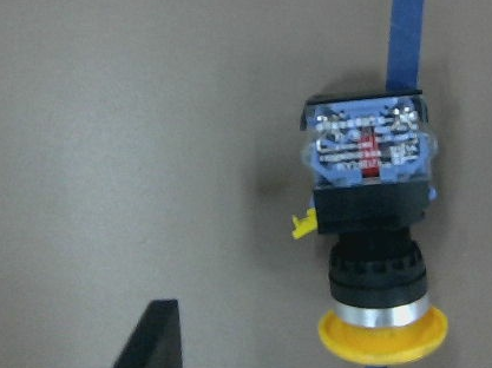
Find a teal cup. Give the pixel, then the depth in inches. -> No teal cup in view, so I can't say.
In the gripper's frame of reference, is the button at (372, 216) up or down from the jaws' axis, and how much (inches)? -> up by 1.1 in
